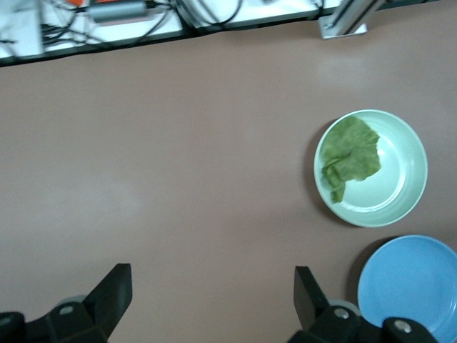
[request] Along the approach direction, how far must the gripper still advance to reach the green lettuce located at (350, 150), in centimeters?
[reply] roughly 32.2 centimeters
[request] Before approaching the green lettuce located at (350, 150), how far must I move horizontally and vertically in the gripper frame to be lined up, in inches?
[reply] 8.5 inches to the right / 3.0 inches up
